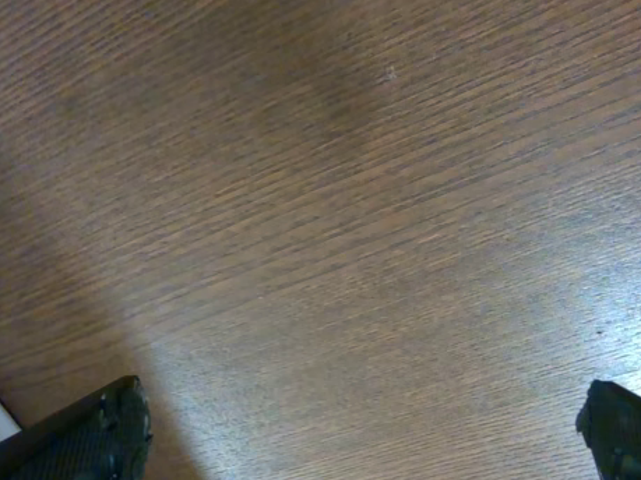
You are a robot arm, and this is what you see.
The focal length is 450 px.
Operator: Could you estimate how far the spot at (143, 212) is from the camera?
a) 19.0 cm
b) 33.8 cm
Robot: a
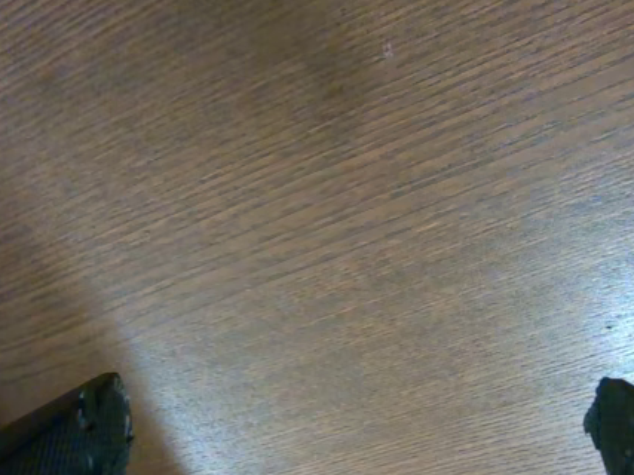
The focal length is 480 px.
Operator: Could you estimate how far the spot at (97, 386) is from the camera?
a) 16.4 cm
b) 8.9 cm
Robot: b
